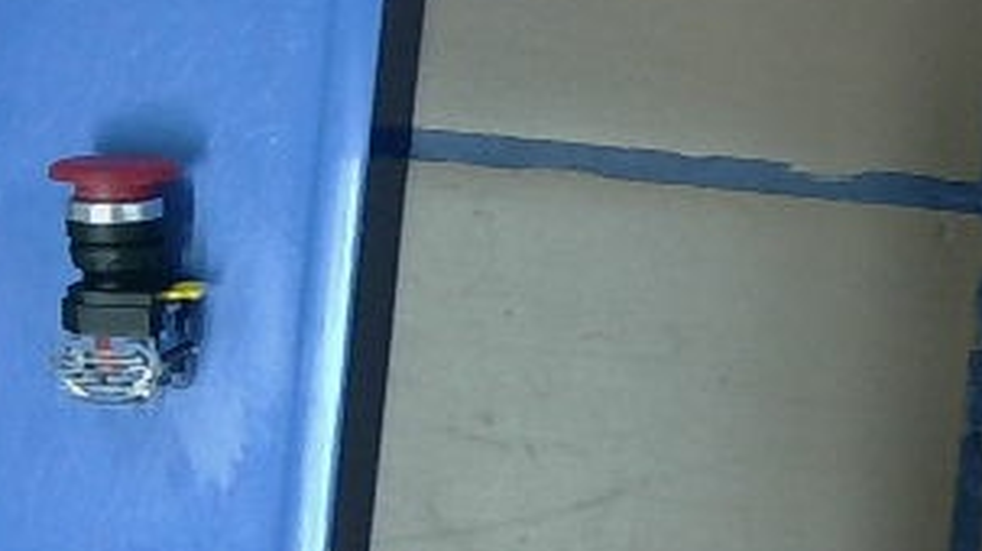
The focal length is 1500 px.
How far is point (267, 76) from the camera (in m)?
0.48
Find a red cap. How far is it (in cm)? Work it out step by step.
Position in the image: (105, 179)
Edge pixels: (53, 179), (176, 179)
Size in the image = 176 - 53 = 123 px
Actual size ~ 3.6 cm
Distance = focal length * actual size / size in the image = 1500 * 3.6 / 123 = 43.9 cm
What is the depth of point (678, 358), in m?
0.47
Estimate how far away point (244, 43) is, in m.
0.47
